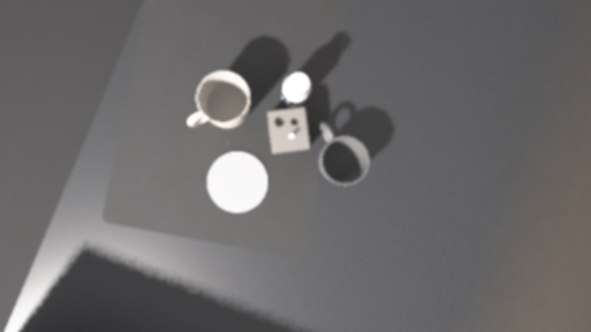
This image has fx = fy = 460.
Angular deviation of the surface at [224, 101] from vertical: 90°
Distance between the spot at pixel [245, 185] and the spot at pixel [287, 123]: 13.6 centimetres
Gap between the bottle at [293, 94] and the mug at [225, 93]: 5.5 centimetres
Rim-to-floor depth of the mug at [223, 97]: 9.3 centimetres
